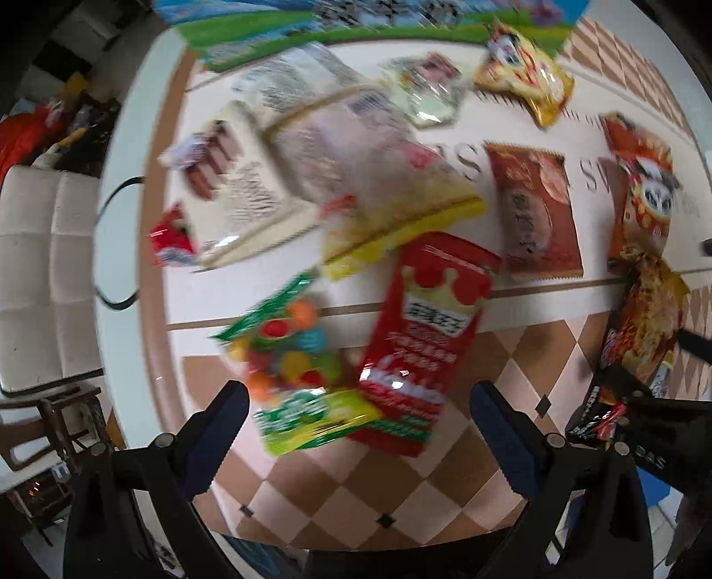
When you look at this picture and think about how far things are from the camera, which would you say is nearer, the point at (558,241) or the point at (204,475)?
point at (204,475)
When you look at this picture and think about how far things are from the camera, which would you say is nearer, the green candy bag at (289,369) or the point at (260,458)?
green candy bag at (289,369)
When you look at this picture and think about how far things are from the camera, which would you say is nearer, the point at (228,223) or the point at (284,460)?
point at (228,223)
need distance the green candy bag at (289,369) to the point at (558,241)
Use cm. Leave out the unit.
18.5
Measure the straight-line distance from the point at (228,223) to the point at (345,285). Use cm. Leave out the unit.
7.6
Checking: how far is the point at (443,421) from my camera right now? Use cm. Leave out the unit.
15.7
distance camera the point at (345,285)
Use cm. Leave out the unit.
15.8
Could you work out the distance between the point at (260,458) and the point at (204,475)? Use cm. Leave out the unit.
11.8
